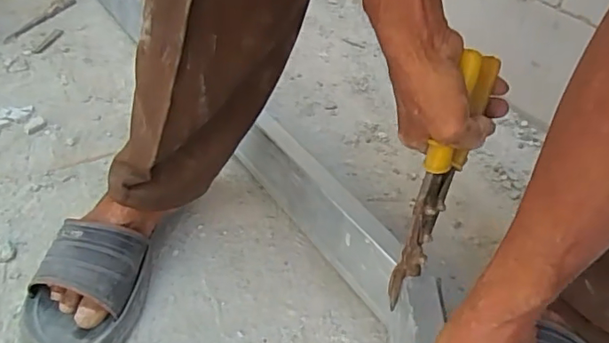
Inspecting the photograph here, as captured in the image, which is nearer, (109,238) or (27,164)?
(109,238)

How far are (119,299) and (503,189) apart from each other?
0.549m

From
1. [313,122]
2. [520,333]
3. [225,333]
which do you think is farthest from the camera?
[313,122]

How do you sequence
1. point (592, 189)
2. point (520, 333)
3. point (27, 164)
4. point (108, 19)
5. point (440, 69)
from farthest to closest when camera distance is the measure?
1. point (108, 19)
2. point (27, 164)
3. point (440, 69)
4. point (520, 333)
5. point (592, 189)

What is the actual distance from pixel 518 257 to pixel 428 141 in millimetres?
142

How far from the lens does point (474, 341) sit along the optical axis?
1.106ft

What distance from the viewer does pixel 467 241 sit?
0.685 metres

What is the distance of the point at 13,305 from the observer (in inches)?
21.57

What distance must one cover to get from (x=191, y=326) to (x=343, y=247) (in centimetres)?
17.9

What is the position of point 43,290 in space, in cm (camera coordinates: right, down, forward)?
(-26.5, 12.1, 54.0)

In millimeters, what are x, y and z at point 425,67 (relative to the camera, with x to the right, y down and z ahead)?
(89, -77, 390)

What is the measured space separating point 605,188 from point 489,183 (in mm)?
531

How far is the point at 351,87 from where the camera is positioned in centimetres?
101.8

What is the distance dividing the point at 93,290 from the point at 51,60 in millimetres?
656

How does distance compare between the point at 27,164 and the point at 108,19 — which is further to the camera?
the point at 108,19

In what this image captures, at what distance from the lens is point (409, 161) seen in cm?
82.4

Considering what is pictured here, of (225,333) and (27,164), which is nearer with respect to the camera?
(225,333)

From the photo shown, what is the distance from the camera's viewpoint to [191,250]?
63.8 centimetres

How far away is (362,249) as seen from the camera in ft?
1.783

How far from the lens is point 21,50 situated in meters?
1.018

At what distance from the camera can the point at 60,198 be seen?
694mm

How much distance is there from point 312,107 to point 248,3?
467 millimetres

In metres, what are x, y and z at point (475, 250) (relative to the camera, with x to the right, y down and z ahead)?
(0.217, 0.100, 0.672)
